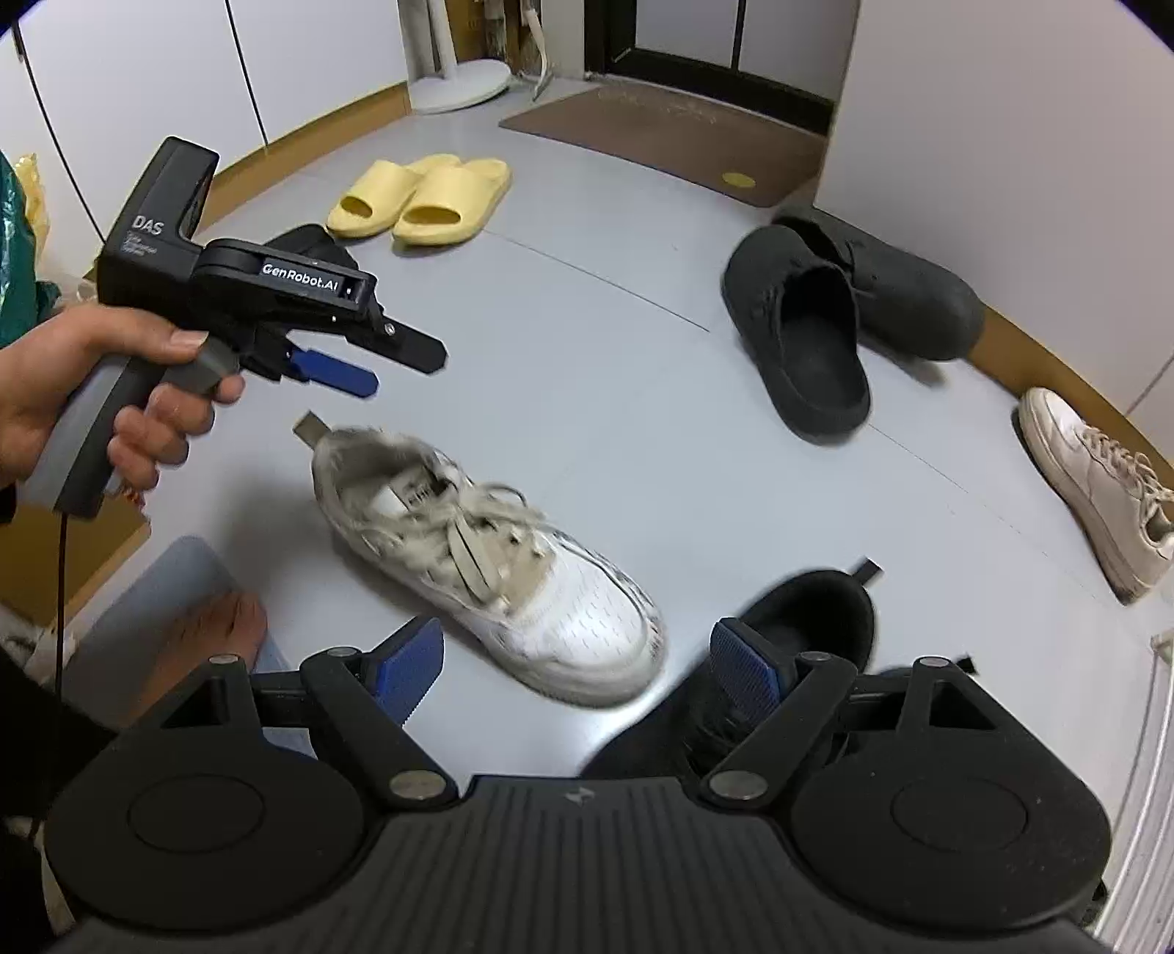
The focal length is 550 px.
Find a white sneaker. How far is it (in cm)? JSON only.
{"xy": [552, 610], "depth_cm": 33.7}
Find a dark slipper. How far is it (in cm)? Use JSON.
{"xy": [792, 306], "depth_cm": 51.5}
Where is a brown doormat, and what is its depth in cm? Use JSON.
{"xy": [748, 157], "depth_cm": 82.1}
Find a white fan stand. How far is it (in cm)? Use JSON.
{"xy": [462, 84], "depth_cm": 97.1}
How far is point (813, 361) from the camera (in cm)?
50.4
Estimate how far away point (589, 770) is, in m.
0.334
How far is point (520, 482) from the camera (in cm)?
46.5
